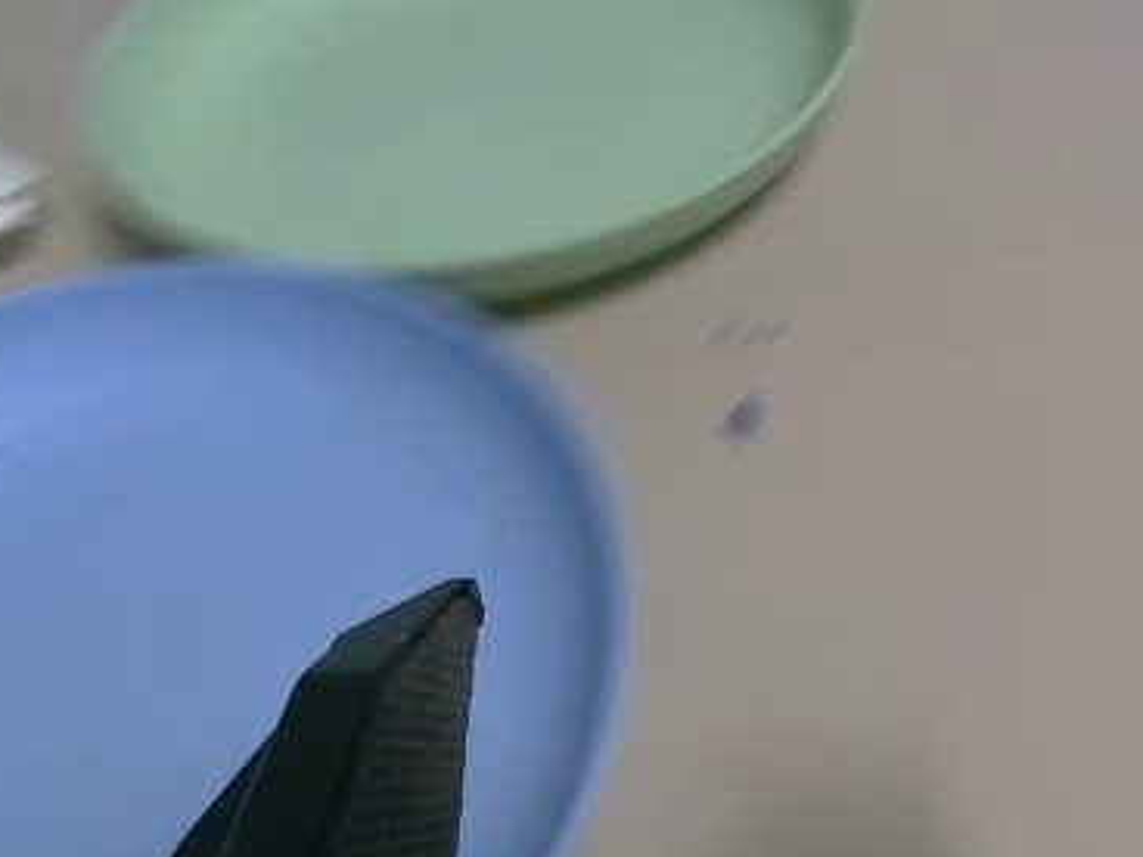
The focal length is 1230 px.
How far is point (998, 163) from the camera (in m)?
0.31
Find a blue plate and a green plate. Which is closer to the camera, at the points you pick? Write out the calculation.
Blue plate: at (69, 526), depth: about 24.5 cm
Green plate: at (495, 79), depth: about 32.7 cm
Depths: 24.5 < 32.7
Closer: blue plate
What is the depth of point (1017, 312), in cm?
28.2
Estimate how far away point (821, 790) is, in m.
0.21
